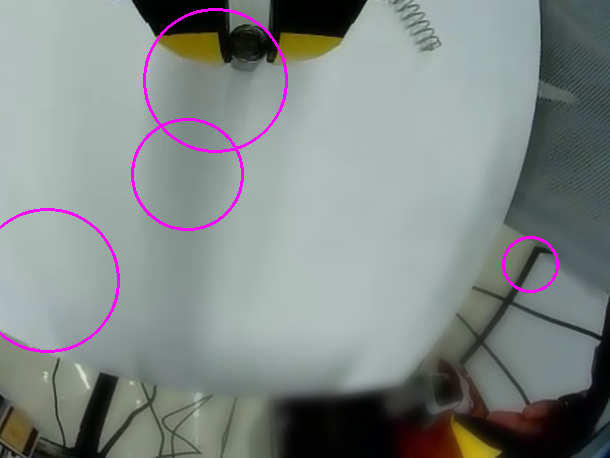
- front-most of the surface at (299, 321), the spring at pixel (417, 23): spring at pixel (417, 23)
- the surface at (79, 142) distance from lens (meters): 0.14
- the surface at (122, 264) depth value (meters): 0.19
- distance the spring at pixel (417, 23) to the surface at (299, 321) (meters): 0.25
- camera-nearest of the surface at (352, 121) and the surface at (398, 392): surface at (352, 121)
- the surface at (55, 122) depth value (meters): 0.13
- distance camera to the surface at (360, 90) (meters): 0.16
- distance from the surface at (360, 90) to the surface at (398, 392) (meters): 1.32
